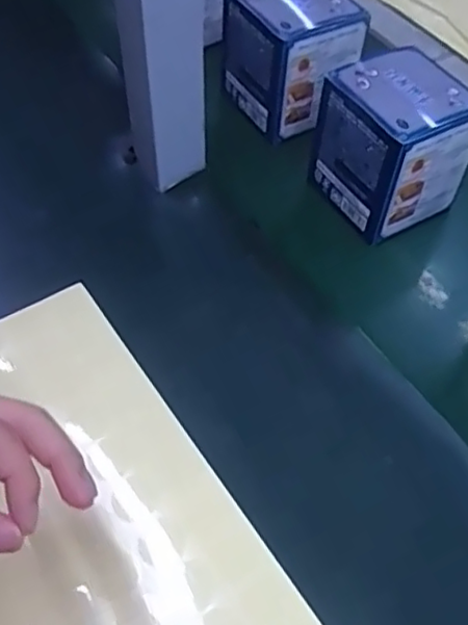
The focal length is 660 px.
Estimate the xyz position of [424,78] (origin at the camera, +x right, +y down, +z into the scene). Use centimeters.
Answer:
(12.7, -15.6, 43.5)

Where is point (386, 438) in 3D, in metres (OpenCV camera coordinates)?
(0.087, 0.072, 0.372)

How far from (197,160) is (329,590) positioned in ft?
1.006

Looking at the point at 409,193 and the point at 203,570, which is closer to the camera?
the point at 203,570

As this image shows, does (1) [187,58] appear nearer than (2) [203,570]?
No

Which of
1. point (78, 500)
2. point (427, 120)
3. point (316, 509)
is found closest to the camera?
point (78, 500)

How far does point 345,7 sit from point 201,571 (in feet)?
1.325

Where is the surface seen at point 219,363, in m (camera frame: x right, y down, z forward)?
(-0.008, 0.032, 0.410)

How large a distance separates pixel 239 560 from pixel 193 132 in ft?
0.962

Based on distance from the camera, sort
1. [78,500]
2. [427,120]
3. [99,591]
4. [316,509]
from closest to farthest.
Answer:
[78,500] → [99,591] → [316,509] → [427,120]

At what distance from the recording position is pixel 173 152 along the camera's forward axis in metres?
0.476

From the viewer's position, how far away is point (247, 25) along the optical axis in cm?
50.1

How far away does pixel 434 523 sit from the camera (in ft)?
1.136

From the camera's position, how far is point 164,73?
43.8 centimetres

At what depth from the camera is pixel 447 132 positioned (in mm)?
419

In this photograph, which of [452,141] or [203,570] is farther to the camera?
[452,141]

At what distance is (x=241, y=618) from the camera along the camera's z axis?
317 millimetres

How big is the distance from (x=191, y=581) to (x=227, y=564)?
0.020 metres

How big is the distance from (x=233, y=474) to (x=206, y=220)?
19.1cm

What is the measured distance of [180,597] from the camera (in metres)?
0.323

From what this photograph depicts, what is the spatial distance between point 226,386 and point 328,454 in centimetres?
7.5

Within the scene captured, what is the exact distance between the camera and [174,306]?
0.439 m

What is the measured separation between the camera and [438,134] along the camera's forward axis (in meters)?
0.414
